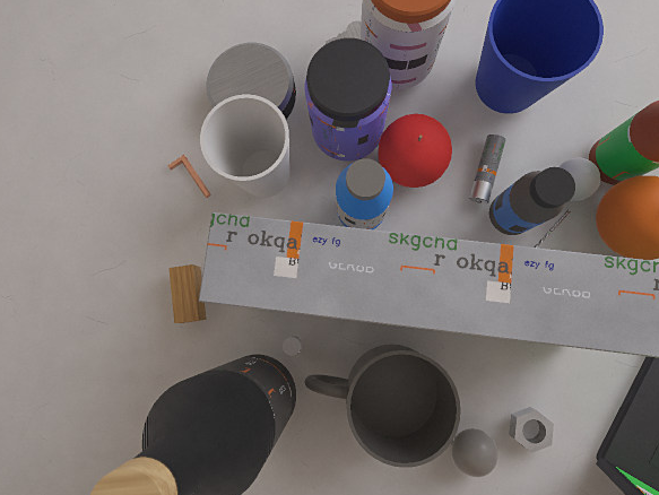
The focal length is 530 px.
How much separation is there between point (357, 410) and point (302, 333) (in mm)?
87

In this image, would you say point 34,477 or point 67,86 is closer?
point 34,477

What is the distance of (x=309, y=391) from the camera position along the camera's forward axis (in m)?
0.501

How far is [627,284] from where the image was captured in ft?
1.069

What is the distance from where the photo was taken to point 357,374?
412mm

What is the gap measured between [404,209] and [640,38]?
29.4 centimetres

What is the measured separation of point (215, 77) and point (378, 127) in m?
0.170

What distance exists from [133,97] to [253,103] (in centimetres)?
18.2

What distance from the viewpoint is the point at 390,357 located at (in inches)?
19.65

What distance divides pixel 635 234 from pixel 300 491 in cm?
37.1

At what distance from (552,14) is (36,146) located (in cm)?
51.4

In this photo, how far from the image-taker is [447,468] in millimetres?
489

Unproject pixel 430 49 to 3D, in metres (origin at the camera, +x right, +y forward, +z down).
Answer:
(0.088, 0.464, -0.173)

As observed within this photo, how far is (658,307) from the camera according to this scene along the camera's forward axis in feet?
1.062

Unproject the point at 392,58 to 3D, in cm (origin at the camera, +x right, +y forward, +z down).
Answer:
(5.6, 46.9, -16.7)

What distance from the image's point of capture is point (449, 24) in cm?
54.4

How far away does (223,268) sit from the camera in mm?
335

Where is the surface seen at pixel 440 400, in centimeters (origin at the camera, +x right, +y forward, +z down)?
(9.8, 47.5, 13.6)

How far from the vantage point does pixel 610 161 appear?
1.586 feet

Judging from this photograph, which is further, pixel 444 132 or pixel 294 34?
pixel 294 34
